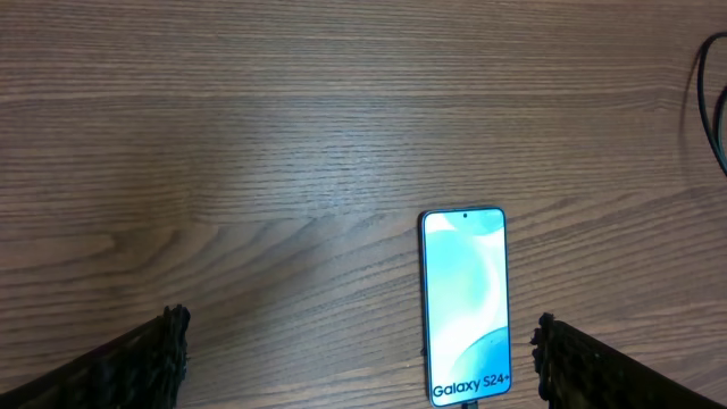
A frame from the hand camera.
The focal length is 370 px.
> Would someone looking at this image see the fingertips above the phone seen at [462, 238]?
no
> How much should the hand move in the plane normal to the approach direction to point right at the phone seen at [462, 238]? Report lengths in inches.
right 3.1 in, down 3.2 in
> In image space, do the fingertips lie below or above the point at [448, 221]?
below
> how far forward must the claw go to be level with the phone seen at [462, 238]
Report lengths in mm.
~184 mm
